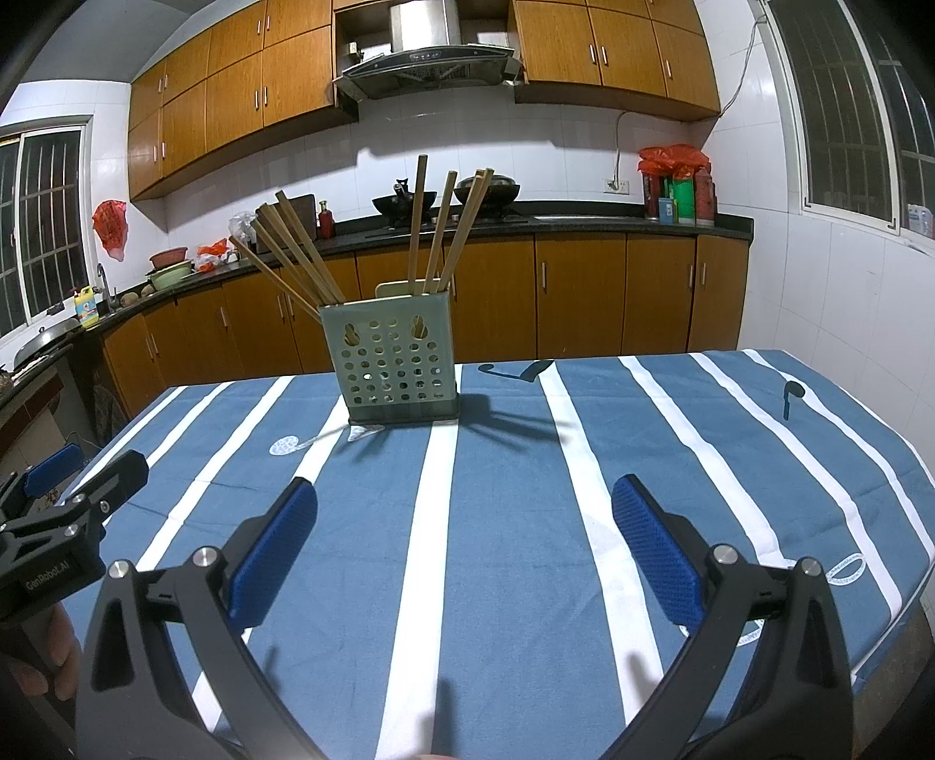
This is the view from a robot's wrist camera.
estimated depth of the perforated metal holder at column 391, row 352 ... 36 cm.
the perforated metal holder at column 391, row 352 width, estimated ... 13 cm.
